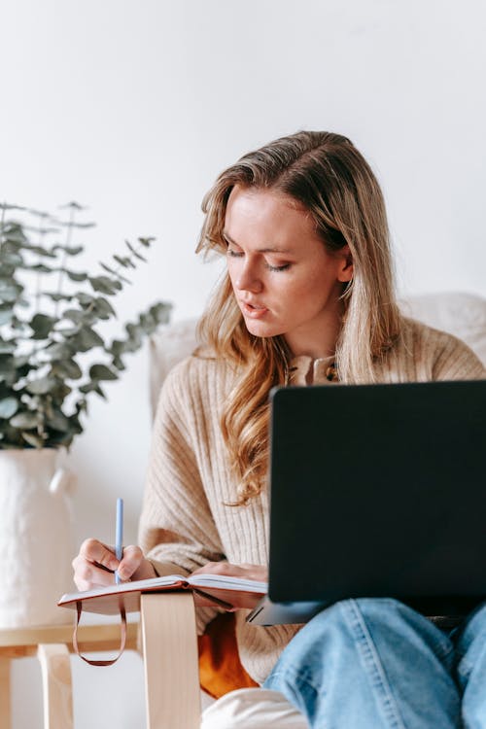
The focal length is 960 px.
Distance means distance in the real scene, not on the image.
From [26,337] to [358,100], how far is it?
86cm

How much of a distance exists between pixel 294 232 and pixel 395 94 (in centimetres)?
72

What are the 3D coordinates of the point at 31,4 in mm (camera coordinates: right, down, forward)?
(-406, -692, 1847)

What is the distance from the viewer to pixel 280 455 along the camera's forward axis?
3.08ft

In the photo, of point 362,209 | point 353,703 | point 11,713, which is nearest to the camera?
point 353,703

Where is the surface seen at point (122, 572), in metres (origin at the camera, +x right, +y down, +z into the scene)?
(-0.15, 0.26, 1.22)

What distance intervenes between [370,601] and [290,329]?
540 mm

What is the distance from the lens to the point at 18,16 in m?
1.84

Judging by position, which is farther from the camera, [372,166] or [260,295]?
[372,166]

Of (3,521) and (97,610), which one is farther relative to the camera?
(3,521)

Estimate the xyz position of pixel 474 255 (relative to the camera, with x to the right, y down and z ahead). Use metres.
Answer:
(0.48, -0.23, 1.98)

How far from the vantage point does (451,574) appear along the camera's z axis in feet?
3.26

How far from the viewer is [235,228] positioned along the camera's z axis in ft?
4.56

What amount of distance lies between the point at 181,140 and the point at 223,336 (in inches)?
22.0

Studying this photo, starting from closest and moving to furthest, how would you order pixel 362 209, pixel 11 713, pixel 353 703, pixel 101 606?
1. pixel 353 703
2. pixel 101 606
3. pixel 362 209
4. pixel 11 713

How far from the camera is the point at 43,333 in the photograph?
5.07ft

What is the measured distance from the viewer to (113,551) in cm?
124

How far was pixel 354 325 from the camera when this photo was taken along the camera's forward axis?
4.78 feet

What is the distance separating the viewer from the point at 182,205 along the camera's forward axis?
6.28 feet

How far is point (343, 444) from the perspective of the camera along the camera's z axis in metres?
0.95

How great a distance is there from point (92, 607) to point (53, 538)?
1.15 feet

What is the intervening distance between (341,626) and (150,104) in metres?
1.23
